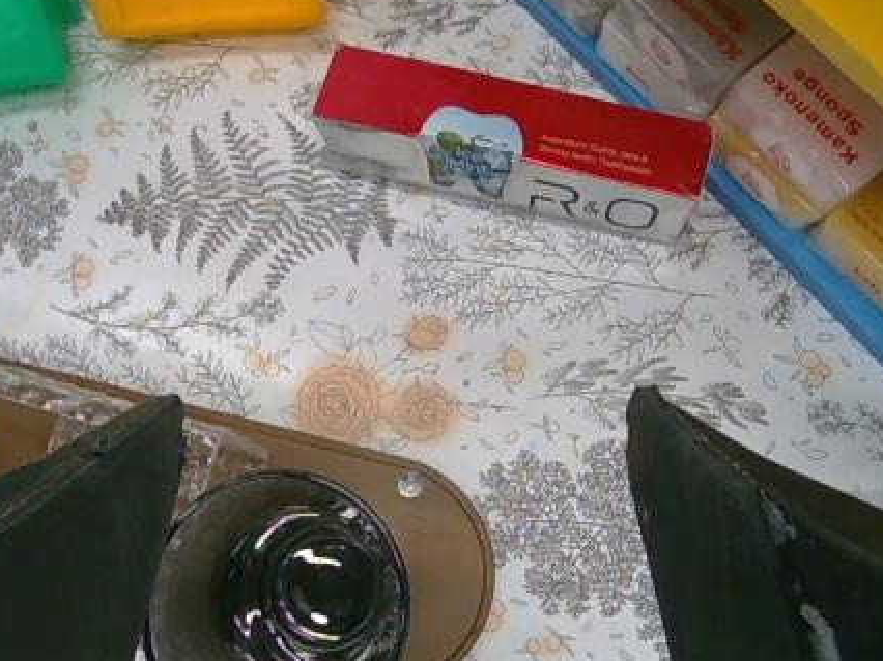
<question>how far ahead of the gripper tips is the cup seen at (276,601) along its axis
Use a full sentence.</question>
<answer>For the fingertips to be even with the cup seen at (276,601), the arm must advance 2.5 centimeters.</answer>
<question>the depth at the carton seen at (515,146)? Use a full sentence.</question>
<answer>The carton seen at (515,146) has a depth from the camera of 37.8 centimeters.</answer>
<question>How far would my fingertips travel in a straight line to get to the tray seen at (442,533)? Use a full sentence.</question>
<answer>The tray seen at (442,533) lies roughly 21.8 centimeters from the fingertips.</answer>
